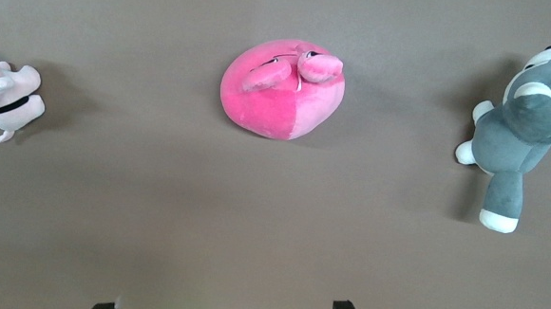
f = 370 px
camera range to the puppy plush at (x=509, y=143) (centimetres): 55
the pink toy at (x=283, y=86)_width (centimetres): 19
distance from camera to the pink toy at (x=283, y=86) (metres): 0.49
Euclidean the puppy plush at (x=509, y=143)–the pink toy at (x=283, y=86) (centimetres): 36
